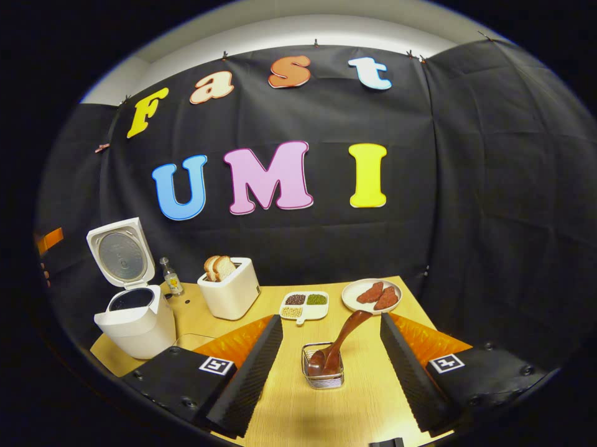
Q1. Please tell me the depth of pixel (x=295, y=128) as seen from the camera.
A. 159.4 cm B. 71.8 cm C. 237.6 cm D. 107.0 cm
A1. B

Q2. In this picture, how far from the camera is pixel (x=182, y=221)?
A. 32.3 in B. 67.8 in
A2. A

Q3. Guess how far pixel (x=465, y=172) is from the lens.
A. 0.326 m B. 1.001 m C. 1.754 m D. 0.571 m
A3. D

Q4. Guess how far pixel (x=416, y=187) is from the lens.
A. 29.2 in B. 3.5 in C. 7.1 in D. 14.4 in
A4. A

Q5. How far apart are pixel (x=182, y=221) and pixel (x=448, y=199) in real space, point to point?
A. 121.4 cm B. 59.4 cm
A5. A

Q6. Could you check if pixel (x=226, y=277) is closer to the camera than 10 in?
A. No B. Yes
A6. A

